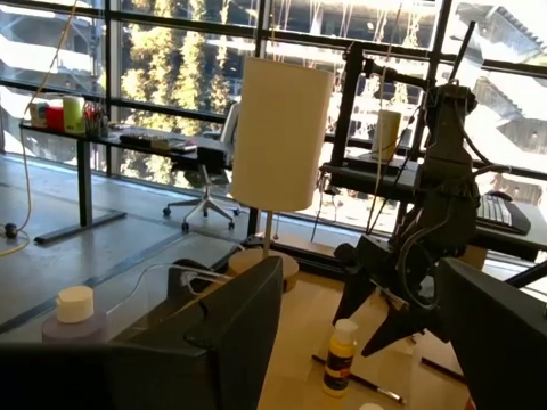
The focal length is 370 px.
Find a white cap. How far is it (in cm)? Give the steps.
Position in the image: (74, 301)
Edge pixels: (74, 287), (74, 322)
Size in the image = 322 - 287 = 35 px
Real size ≈ 3.1 cm
Depth = focal length × real size / size in the image = 370 × 3.1 / 35 = 32.8 cm
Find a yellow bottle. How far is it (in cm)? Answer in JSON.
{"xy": [342, 345], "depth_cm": 46.1}
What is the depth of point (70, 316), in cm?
31.5
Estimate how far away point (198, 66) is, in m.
3.46
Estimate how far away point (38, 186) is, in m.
3.37
